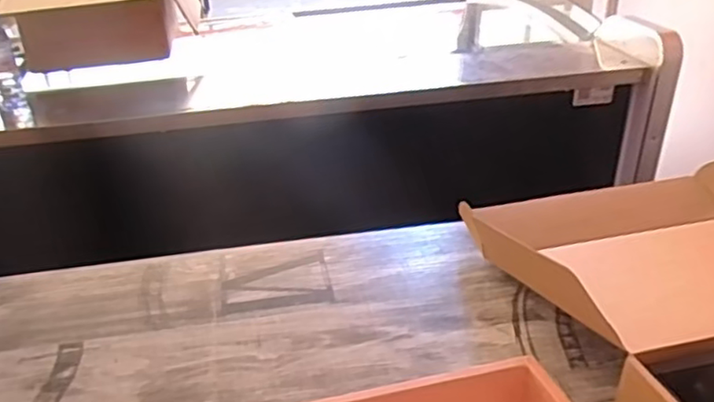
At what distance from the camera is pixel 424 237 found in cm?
87.3

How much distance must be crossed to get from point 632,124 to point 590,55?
176 mm

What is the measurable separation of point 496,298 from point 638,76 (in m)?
0.731

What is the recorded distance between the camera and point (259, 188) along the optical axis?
127.2cm

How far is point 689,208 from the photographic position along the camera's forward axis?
0.869 meters

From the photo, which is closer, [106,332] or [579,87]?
[106,332]

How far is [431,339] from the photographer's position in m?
0.689

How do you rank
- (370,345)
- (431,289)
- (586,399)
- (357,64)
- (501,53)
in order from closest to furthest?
(586,399)
(370,345)
(431,289)
(501,53)
(357,64)

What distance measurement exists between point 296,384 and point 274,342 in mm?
71

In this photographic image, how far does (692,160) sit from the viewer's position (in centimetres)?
188.4

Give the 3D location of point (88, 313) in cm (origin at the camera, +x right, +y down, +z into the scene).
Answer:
(-32.6, 13.7, 73.1)

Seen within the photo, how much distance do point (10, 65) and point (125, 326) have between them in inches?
26.60

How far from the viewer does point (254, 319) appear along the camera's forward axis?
0.724 meters

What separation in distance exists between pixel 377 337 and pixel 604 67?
87.8cm

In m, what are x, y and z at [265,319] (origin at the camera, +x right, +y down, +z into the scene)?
(-0.108, 0.138, 0.726)

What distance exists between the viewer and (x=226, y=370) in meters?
0.652

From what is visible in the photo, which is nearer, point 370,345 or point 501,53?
point 370,345

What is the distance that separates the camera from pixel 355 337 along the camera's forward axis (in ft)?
2.271

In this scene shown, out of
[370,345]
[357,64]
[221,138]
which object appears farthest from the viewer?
[357,64]

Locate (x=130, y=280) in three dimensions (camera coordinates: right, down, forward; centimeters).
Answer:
(-29.7, 10.4, 79.2)

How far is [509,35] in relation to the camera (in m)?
2.115

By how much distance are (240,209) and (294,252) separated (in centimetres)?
45.7
